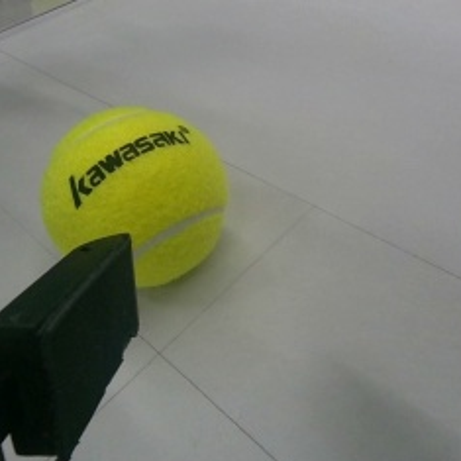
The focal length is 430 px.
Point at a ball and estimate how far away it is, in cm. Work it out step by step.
Pixel: (134, 195)
Opposite edges: (52, 153), (220, 229)
Apparent size = sqrt((220 - 52)**2 + (229 - 153)**2) = 184 px
Real size ~ 6.3 cm
Distance = focal length * real size / apparent size = 430 * 6.3 / 184 = 14.7 cm
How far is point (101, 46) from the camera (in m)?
0.35
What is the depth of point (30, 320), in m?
0.06
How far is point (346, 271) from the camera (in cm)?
17.2
